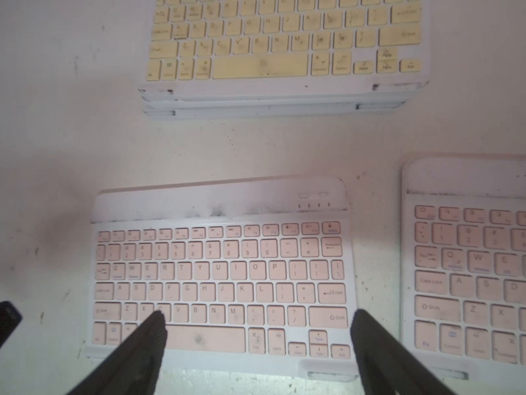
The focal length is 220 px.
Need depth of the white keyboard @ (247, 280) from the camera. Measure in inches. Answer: 7.8 inches, roughly.
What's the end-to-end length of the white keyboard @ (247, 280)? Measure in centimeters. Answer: 25.3 centimeters, roughly.
